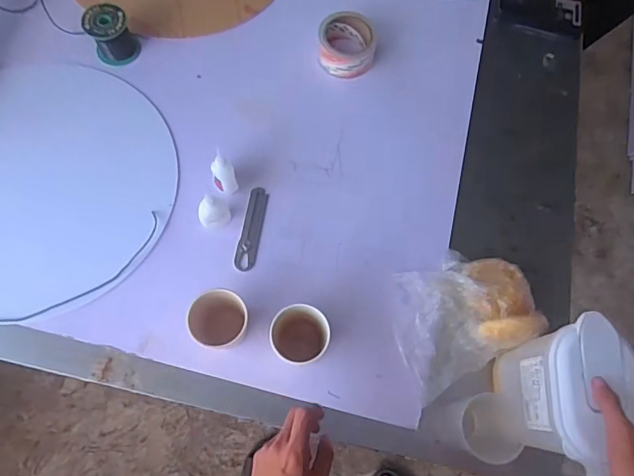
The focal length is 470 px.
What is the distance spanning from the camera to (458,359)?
0.63 metres

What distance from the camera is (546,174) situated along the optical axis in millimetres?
780

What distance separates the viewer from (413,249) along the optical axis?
692 millimetres

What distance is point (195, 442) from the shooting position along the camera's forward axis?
4.265 feet

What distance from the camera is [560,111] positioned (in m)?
0.82

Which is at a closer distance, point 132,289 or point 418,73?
point 132,289

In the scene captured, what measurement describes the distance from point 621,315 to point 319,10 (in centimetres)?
132.8

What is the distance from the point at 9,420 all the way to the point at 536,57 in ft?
5.26

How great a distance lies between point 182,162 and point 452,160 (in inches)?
17.00

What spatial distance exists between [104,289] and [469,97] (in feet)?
2.19

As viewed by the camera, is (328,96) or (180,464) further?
(180,464)

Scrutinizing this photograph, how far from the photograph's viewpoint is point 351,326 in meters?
0.67

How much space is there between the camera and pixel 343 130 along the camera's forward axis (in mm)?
778

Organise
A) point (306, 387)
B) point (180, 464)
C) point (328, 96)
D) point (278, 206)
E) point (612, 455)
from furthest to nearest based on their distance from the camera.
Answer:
point (180, 464)
point (328, 96)
point (278, 206)
point (306, 387)
point (612, 455)

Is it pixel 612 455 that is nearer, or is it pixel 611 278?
pixel 612 455

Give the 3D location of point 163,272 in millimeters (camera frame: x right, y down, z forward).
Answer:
(-223, 51, 686)

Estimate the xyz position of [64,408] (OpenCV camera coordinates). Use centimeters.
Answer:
(-70.0, 47.2, 131.0)

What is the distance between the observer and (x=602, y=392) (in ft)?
1.52

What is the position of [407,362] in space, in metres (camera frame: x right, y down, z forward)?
(0.123, 0.168, 0.635)

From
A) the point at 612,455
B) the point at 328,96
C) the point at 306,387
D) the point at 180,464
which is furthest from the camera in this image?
the point at 180,464

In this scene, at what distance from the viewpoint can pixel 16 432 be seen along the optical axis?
1.32 meters

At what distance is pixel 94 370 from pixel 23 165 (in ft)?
1.19

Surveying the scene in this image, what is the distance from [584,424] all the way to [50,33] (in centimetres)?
93.1
